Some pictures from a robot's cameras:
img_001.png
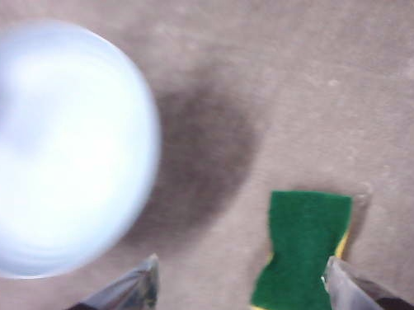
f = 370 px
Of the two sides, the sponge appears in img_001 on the right.
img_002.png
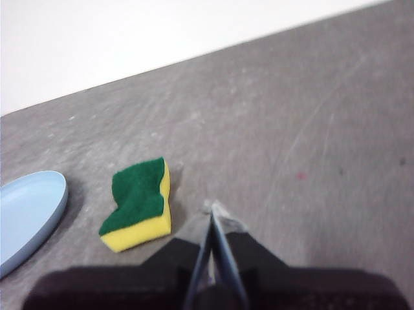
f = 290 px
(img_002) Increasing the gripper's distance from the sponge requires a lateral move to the right.
